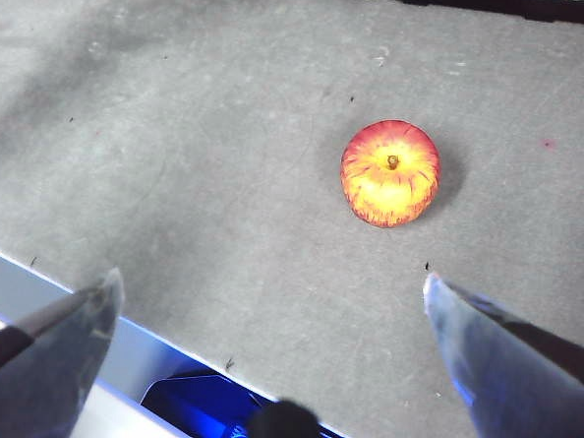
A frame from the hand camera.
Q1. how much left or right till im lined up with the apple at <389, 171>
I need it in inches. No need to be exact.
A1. 3 in to the right or so.

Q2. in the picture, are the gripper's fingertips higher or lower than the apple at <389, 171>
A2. The gripper's fingertips are lower in the picture.

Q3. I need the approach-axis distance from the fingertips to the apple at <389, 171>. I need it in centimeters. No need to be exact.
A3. Roughly 17 cm ahead of the tips.

